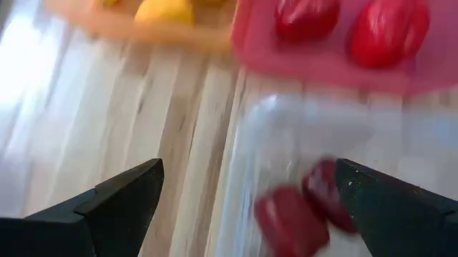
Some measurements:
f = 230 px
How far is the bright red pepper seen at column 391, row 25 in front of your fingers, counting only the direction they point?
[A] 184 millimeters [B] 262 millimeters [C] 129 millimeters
A
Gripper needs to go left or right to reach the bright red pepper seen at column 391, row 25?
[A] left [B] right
B
